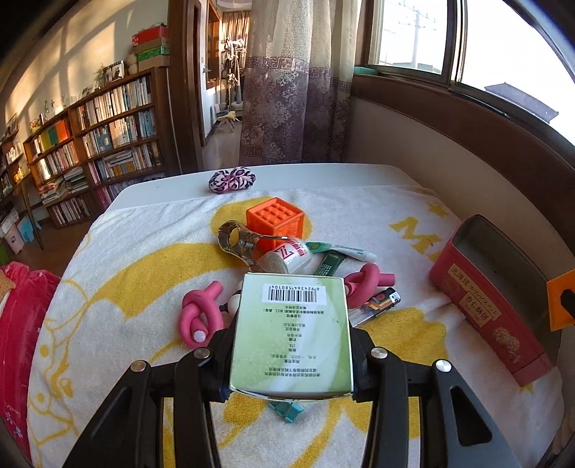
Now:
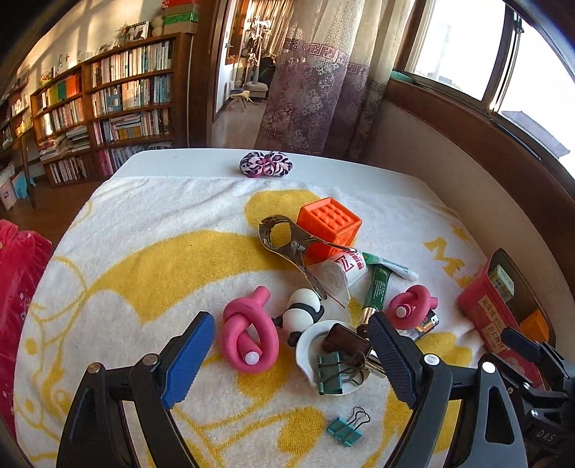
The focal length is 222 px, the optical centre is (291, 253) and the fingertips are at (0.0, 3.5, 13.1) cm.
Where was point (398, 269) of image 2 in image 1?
[351, 252]
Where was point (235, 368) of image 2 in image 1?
[188, 345]
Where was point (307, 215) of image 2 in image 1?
[251, 216]
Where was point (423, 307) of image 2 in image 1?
[369, 284]
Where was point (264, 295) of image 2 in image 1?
[216, 288]
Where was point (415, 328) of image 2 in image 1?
[368, 306]
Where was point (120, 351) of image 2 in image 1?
[110, 342]
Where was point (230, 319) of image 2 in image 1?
[185, 307]
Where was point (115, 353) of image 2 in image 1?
[106, 344]
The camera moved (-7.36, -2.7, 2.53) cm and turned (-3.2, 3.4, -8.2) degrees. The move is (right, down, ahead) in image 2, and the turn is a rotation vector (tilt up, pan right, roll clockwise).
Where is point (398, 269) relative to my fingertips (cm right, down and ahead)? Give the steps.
Match in image 1: (351, 252)
Lens distortion: too large to triangulate
Estimated depth ≈ 25.8 cm
Right of the camera ≈ 13.5 cm
Down from the camera ≈ 2.0 cm
Offset = (right, down, depth) − fingertips = (13.5, 2.0, 25.8) − (0.0, 3.5, 13.1) = (13.5, -1.5, 12.7) cm
Between the fingers? no
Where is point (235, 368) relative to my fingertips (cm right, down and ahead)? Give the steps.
Match in image 1: (188, 345)
Lens distortion: too large to triangulate
Estimated depth ≈ 15.2 cm
Right of the camera ≈ -4.3 cm
Down from the camera ≈ 8.9 cm
Offset = (right, down, depth) − fingertips = (-4.3, 8.9, 15.2) − (0.0, 3.5, 13.1) = (-4.3, 5.4, 2.1) cm
Between the fingers? no
